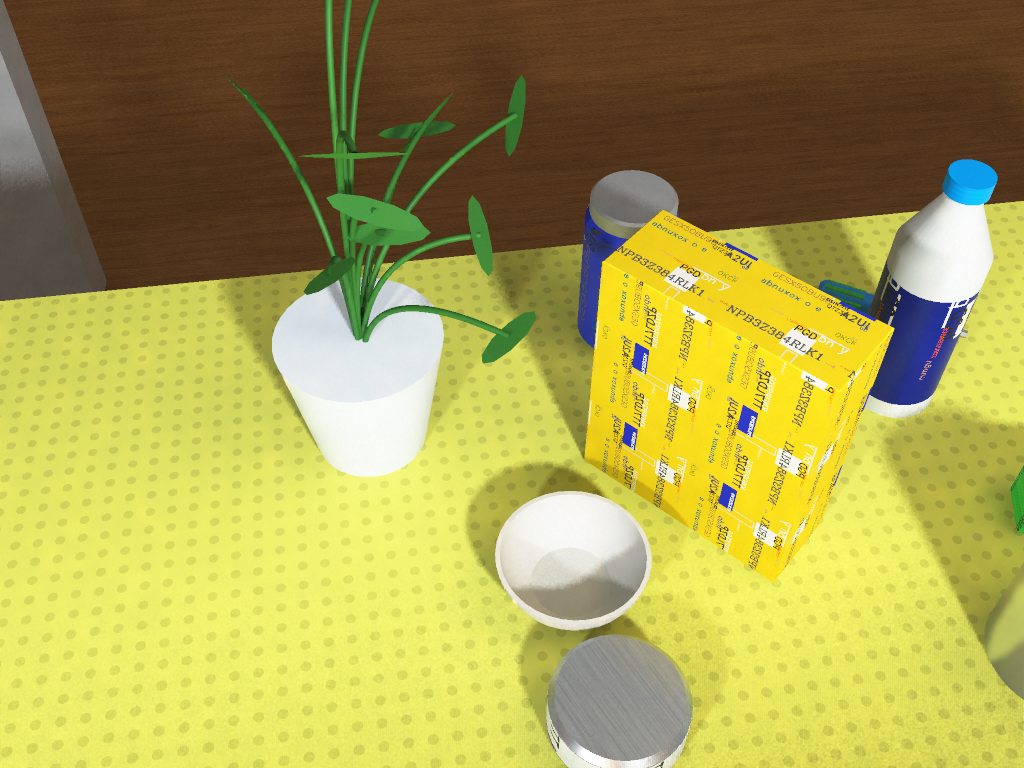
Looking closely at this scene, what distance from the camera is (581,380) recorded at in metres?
0.859

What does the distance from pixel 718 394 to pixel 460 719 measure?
251 millimetres

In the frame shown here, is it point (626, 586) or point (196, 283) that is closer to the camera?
point (626, 586)

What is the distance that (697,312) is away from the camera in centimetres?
63.4

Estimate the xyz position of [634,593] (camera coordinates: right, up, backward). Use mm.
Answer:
(78, -133, -708)

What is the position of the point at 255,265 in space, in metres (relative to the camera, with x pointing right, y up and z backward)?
(-0.500, 0.231, -2.182)

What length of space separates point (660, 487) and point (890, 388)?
0.194 m

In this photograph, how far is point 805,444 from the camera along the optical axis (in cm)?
63.9

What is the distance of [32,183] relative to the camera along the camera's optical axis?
1847 millimetres

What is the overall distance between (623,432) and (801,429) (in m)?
0.150

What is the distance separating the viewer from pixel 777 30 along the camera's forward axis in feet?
9.001

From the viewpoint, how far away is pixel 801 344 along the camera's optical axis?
61.8 centimetres

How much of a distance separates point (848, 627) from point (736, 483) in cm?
12.2

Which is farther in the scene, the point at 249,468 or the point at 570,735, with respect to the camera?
the point at 249,468

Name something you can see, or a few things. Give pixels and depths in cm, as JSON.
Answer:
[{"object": "can", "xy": [618, 705], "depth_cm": 64.8}, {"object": "box", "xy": [726, 389], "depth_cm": 65.6}]

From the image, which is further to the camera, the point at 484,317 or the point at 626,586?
the point at 484,317

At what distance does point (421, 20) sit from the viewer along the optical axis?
2764 mm

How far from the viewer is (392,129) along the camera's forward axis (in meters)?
0.794
